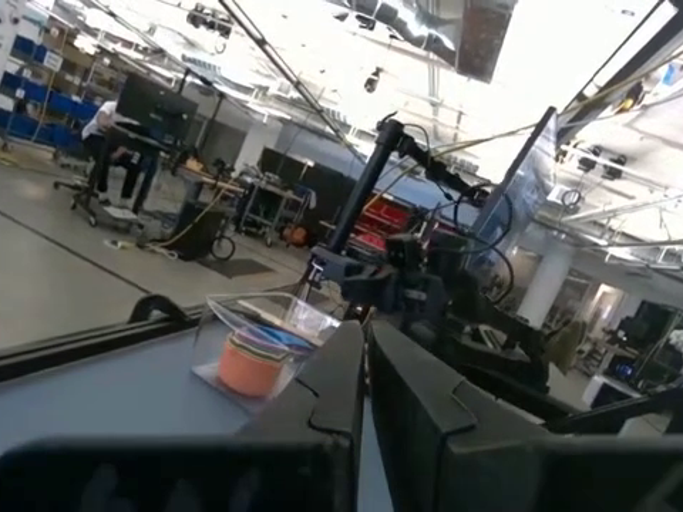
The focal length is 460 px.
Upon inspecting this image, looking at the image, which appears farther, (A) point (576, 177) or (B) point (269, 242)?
(B) point (269, 242)

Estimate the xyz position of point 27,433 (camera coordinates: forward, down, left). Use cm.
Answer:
(35.5, 14.2, 25.2)

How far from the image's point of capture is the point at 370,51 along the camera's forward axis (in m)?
4.88

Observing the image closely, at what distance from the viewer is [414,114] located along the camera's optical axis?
4.91 metres

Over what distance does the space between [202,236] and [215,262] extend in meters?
0.37

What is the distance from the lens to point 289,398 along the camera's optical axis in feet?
0.22

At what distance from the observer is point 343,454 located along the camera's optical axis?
0.03 metres

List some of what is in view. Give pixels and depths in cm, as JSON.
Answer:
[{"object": "basket", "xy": [271, 342], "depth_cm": 51.1}]

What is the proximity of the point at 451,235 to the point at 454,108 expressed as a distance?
14.634 feet

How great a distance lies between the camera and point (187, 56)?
5.04 metres

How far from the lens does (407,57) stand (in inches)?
190.51

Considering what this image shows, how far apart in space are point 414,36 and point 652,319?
3366mm

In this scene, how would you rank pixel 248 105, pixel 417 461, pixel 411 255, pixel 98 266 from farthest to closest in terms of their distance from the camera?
pixel 248 105 > pixel 98 266 > pixel 411 255 > pixel 417 461

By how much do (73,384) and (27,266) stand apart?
9.218ft

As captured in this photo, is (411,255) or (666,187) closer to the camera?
(411,255)

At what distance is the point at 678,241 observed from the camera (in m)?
4.48

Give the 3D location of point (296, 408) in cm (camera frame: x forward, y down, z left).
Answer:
(6.4, 2.1, 0.6)

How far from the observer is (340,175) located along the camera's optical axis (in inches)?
205.76
